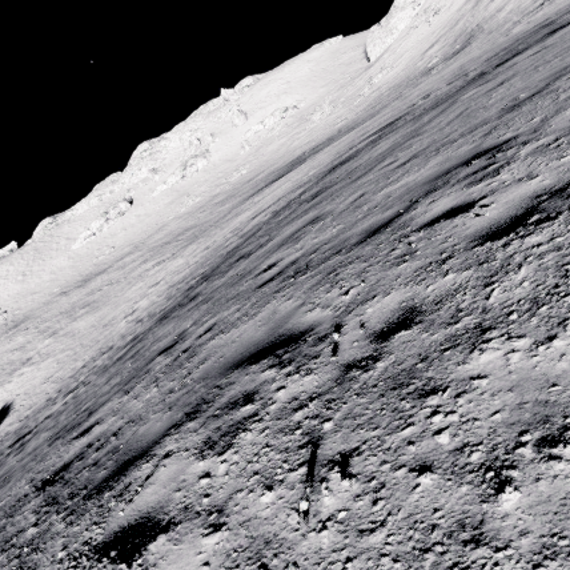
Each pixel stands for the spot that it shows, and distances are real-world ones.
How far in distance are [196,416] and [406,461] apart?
7.20 feet

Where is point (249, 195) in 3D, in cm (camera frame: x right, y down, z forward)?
(-331, -806, 3760)

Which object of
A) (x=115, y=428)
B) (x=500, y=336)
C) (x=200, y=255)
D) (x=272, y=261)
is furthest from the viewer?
(x=200, y=255)

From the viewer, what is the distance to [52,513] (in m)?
4.02

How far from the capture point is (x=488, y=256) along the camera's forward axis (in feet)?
11.1

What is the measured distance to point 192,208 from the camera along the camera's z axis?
57465mm

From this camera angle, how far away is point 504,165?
5116 millimetres

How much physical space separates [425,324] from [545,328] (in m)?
0.77

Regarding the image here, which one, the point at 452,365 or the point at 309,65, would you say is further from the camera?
the point at 309,65

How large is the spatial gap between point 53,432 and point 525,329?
1060 cm

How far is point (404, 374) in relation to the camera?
8.81 ft

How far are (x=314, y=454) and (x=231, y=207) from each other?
37.1m

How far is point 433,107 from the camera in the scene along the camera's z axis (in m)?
15.2

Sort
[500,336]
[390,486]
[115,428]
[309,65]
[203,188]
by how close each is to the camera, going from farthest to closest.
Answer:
[309,65]
[203,188]
[115,428]
[500,336]
[390,486]

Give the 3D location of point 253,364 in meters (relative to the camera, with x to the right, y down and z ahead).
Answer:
(-0.32, 0.75, 4.06)

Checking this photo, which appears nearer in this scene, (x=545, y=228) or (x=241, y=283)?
(x=545, y=228)

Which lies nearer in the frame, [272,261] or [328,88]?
[272,261]

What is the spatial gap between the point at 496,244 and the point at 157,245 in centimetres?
4610

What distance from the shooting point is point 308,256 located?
699cm

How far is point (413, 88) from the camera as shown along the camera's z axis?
36.3 m

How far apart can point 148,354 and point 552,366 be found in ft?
27.3

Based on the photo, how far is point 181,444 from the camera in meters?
3.50

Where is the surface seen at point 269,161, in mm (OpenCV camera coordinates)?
(-2248, -16190, 55344)
